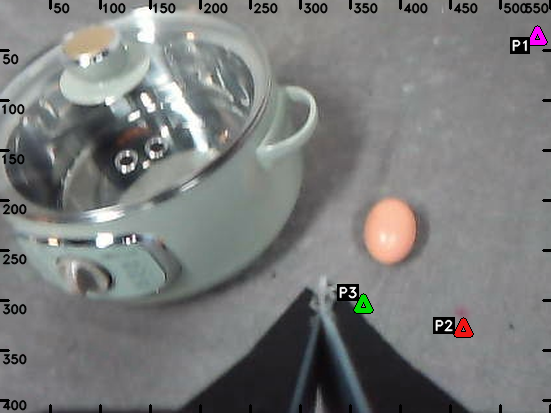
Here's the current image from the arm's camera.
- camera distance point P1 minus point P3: 5.4 inches
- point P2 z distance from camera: 17.1 inches
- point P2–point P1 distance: 13.9 inches
